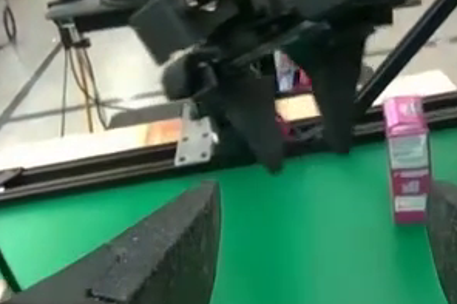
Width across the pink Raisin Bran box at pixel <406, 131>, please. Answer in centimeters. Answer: The breadth of the pink Raisin Bran box at pixel <406, 131> is about 4.0 cm.
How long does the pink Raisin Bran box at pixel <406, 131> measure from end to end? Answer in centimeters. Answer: The estimated length of the pink Raisin Bran box at pixel <406, 131> is 13.5 cm.
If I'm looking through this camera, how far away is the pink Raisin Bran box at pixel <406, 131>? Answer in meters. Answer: The z-distance from the camera to the pink Raisin Bran box at pixel <406, 131> is 0.493 m.
